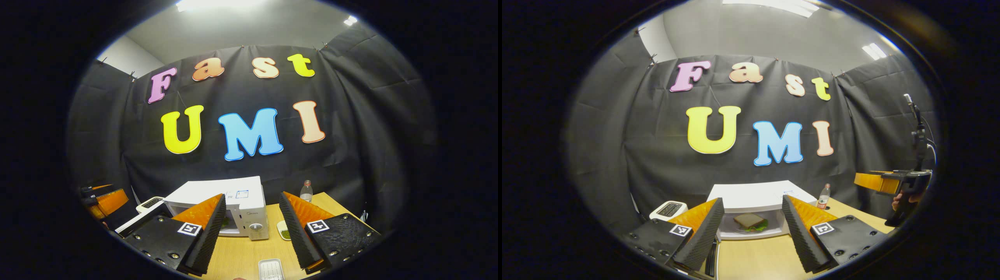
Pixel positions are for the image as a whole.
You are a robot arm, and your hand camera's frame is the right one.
The white microwave oven at 757,194 appears at a camera distance of 19.1 inches.
The camera depth at the surface at 689,120 is 27.8 inches.
The sandwich at 749,221 lies at roughly 20.0 inches from the camera.
The surface at 687,190 lies at a distance from the sandwich at 749,221 of about 16.4 inches.
